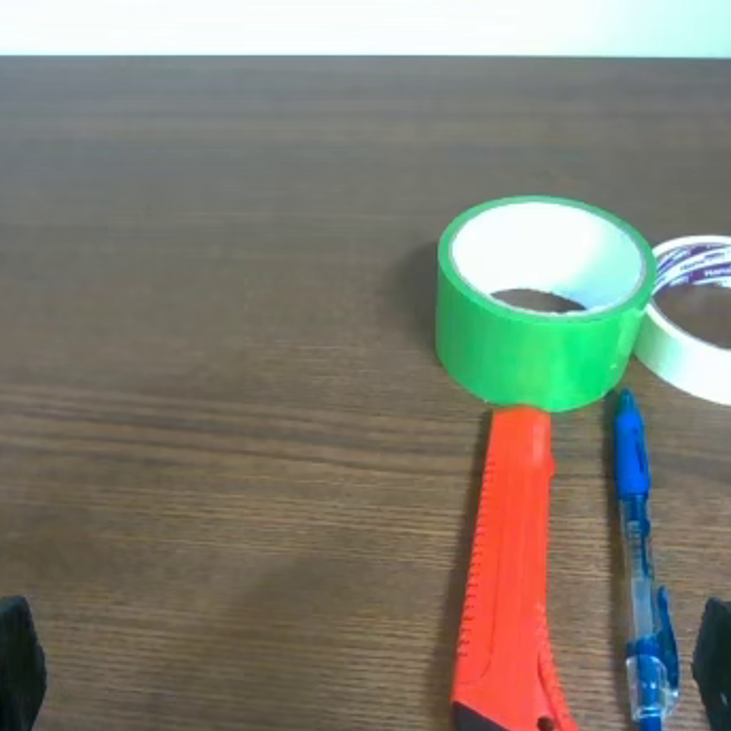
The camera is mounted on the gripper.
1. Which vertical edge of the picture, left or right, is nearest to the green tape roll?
right
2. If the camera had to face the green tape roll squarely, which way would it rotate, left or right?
right
